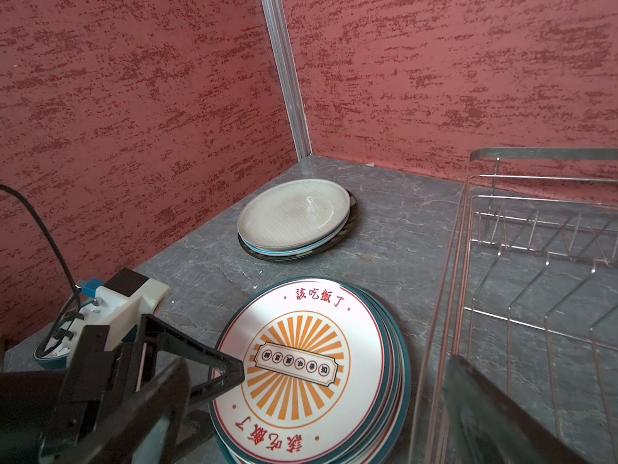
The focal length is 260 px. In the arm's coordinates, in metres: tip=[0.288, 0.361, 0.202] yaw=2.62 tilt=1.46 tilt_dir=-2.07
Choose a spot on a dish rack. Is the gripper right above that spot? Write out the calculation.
Dish rack: at (563, 302)
Where the gripper would land: below the image
Error right in the image ≈ 0.244 m
Error up in the image ≈ 0.143 m
Image right, in the arm's axes = (cos(yaw), sin(yaw)) = (cos(2.62), sin(2.62)) = (-0.867, 0.498)
Image up, in the arm's axes = (-sin(yaw), cos(yaw)) = (-0.498, -0.867)
Move = error right · image right + error up · image up = 0.244 · (-0.867, 0.498) + 0.143 · (-0.498, -0.867) = (-0.283, -0.002) m
New position = tip + move = (0.288, 0.361) + (-0.283, -0.002) = (0.005, 0.359) m
Distance to move = √((-0.283)² + (-0.002)²) = 0.283 m
Lined up (within 0.02 m)? 0.283 ≥ 0.02, so no
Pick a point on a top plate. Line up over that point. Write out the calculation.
Top plate: at (295, 213)
Where the gripper would land: below the image
Error right in the image ≈ -0.061 m
Error up in the image ≈ 0.370 m
Image right, in the arm's axes = (cos(yaw), sin(yaw)) = (cos(2.62), sin(2.62)) = (-0.867, 0.498)
Image up, in the arm's axes = (-sin(yaw), cos(yaw)) = (-0.498, -0.867)
Move = error right · image right + error up · image up = -0.061 · (-0.867, 0.498) + 0.370 · (-0.498, -0.867) = (-0.131, -0.351) m
New position = tip + move = (0.288, 0.361) + (-0.131, -0.351) = (0.157, 0.010) m
Distance to move = √((-0.131)² + (-0.351)²) = 0.375 m
Already lined up (within 0.02 m)? 0.375 ≥ 0.02, so no
